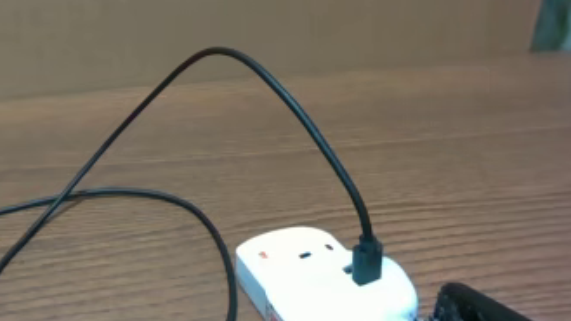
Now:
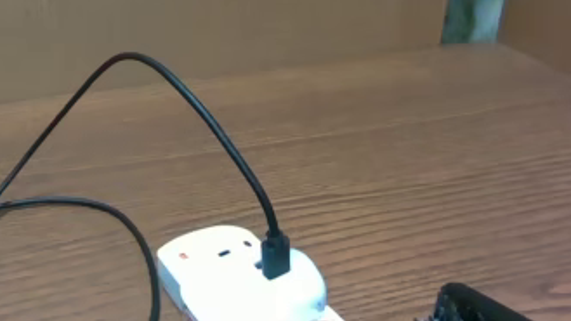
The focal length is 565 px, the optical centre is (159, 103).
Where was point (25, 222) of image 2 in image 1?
[100, 212]
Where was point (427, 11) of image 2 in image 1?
[517, 16]
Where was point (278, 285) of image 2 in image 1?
[368, 292]
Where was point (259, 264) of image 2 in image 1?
[349, 269]
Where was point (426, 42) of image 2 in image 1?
[514, 48]
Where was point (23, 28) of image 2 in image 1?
[100, 20]
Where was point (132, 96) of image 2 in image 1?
[205, 92]
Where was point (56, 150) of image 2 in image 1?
[129, 141]
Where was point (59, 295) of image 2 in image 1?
[136, 286]
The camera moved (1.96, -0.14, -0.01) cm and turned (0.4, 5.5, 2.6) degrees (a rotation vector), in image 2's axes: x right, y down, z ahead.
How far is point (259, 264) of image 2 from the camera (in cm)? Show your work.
In image 1: (349, 269)
Lens distortion: small
Corrected for the turn = (349, 269) rotated by (-0.4, -5.5, -2.6) degrees = (298, 261)
Parallax in x = 298 - 259 = 39 px
Pixels from centre = 298 - 159 = 139 px
Depth = (focal length * move right - pixels from centre * move ahead) / parallax = (565 * 1.96 - 139 * (-0.01)) / 39 = (1107.4 - (-1.39)) / 39 = 1108.79 / 39 = 28.4 cm
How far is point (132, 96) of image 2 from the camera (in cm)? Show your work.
In image 1: (205, 92)
Lens distortion: small
Corrected for the turn = (205, 92) rotated by (-0.4, -5.5, -2.6) degrees = (150, 95)
Parallax in x = 150 - 132 = 18 px
Pixels from centre = 150 - 159 = -9 px
Depth = (focal length * move right - pixels from centre * move ahead) / parallax = (565 * 1.96 - (-9) * (-0.01)) / 18 = (1107.4 - 0.09) / 18 = 1107.31 / 18 = 61.5 cm
